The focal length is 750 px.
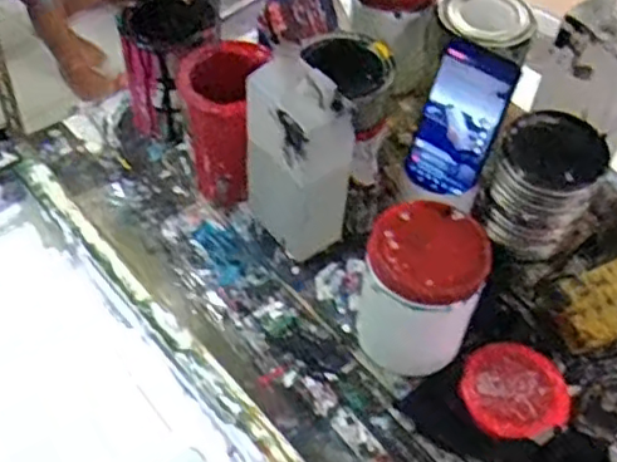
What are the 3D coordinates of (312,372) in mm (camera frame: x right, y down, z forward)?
(4, 140, 740)

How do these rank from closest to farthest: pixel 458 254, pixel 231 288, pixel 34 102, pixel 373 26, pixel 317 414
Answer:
pixel 458 254
pixel 317 414
pixel 231 288
pixel 373 26
pixel 34 102

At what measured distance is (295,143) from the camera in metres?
0.67

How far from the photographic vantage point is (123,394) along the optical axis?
718 mm

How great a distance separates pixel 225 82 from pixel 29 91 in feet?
4.80

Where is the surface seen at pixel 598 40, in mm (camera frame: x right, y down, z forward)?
(287, -188, 752)

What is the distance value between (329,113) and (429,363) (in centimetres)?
26.2

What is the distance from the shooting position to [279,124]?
68.2cm

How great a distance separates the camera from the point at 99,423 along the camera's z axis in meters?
0.71

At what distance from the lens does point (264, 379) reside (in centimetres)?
73.1

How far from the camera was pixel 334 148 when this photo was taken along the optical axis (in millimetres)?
694

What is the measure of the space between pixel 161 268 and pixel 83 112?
0.902 feet

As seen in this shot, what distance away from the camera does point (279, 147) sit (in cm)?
70.4

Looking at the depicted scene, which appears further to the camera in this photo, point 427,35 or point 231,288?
point 427,35

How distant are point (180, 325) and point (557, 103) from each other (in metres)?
0.48

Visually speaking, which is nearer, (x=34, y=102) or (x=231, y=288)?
(x=231, y=288)

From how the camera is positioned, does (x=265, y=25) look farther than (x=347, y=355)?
Yes

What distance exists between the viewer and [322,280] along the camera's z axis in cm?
79.2

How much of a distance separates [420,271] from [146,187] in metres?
0.39

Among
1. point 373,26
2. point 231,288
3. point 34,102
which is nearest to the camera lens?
point 231,288

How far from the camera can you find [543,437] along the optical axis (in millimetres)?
692

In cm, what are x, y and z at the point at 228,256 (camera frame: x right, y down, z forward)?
(-8.9, 2.8, 82.2)

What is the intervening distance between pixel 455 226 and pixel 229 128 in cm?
25.8
